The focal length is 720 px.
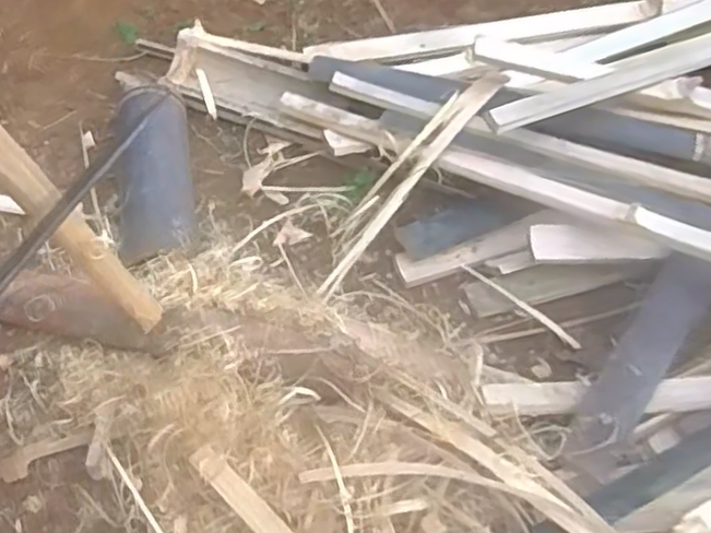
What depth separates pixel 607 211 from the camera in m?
0.857

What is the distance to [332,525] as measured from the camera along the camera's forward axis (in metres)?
0.686

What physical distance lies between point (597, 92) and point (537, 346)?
0.292 metres

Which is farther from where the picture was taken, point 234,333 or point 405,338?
point 405,338

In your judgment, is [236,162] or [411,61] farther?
[411,61]

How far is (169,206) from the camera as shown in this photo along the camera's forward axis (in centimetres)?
79.8

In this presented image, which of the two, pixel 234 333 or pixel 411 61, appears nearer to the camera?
pixel 234 333

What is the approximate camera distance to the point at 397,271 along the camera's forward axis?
34.86 inches

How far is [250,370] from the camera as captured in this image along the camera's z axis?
0.742 m

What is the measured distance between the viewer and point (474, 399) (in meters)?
0.776

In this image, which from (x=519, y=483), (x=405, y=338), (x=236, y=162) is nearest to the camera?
(x=519, y=483)

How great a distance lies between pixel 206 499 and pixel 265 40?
0.642 metres

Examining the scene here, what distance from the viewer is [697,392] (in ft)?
2.700

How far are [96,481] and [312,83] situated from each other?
1.813 feet

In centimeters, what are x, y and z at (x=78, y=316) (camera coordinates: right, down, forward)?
(-29.0, 5.5, 71.9)

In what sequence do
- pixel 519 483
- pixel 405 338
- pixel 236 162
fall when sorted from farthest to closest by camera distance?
pixel 236 162
pixel 405 338
pixel 519 483

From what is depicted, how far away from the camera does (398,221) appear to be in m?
0.912

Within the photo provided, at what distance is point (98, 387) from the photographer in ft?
2.344

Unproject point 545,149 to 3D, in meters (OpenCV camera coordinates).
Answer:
(0.204, -0.137, 0.892)

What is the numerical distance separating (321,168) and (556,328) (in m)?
0.320

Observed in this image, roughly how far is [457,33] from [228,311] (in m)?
0.550

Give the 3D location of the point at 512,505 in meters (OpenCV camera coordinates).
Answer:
(0.129, 0.211, 0.728)

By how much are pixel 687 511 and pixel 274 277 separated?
17.33 inches
